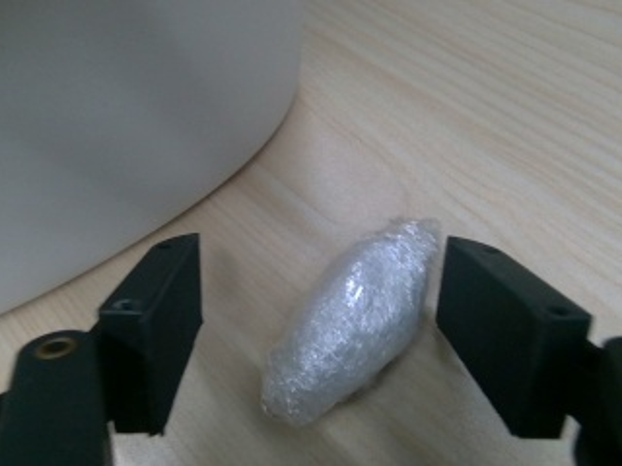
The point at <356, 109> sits 14.6 centimetres from the camera.
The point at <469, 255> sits 8.5 centimetres from the camera.
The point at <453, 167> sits 13.5 centimetres from the camera.
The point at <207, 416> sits 10.2 centimetres from the camera.
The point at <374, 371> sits 10.2 centimetres from the camera.
